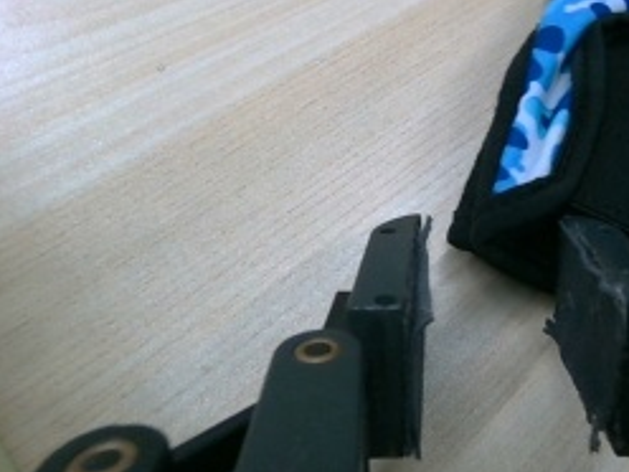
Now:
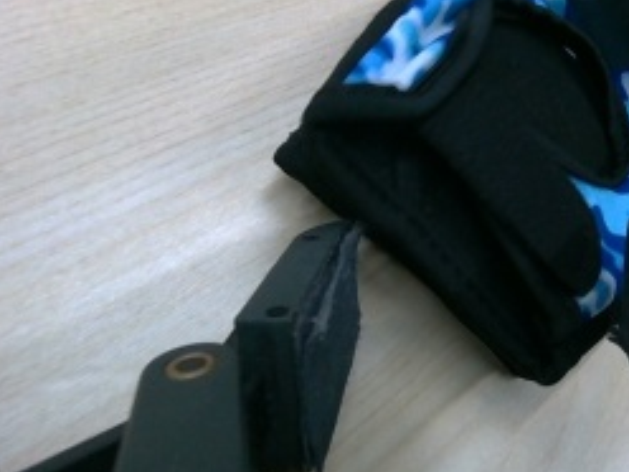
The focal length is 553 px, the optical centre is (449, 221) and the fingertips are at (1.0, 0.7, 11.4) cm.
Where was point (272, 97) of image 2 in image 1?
[439, 153]
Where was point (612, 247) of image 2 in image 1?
out of view
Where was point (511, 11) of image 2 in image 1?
[622, 28]
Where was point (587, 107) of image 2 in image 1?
out of view
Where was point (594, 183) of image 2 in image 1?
out of view
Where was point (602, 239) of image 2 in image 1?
out of view
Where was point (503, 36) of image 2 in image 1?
[621, 58]
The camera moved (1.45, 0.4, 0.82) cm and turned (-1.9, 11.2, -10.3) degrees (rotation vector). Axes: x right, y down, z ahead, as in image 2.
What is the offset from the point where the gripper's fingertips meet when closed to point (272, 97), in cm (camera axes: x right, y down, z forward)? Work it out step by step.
Match in image 1: (439, 153)
Lens distortion: small
Corrected for the turn = (439, 153) rotated by (1.9, -11.2, 10.3) degrees = (344, 122)
Disparity in x = 344 - 272 = 72 px
Pixels from centre = 344 - 449 = -105 px
Depth = (focal length · move right - pixels from centre · move ahead) / disparity = (553 · 1.45 - (-105) · 0.82) / 72 = (801.85 - (-86.1)) / 72 = 887.95 / 72 = 12.3 cm
Right of the camera = (x - centre x) · depth / focal length = (272 - 449) · 12.3 / 553 = -3.9 cm
Down from the camera = (y - centre y) · depth / focal length = (97 - 221) · 12.3 / 553 = -2.8 cm
From the fingertips = (right, down, depth) - fingertips = (-3.9, -2.8, 12.3) - (1.0, 0.7, 11.4) = (-4.9, -3.5, 0.9) cm
Between the fingers? no
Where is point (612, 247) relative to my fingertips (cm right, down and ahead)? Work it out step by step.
Match in image 1: out of view, so can't triangulate
Depth ≈ 12.1 cm
Right of the camera = (x - centre x) · depth / focal length = (612 - 449) · 12.1 / 553 = 3.6 cm
Down from the camera = (y - centre y) · depth / focal length = (247 - 221) · 12.1 / 553 = 0.6 cm
From the fingertips = (right, down, depth) - fingertips = (3.6, 0.6, 12.1) - (1.0, 0.7, 11.4) = (2.6, -0.1, 0.7) cm
Between the fingers? maybe
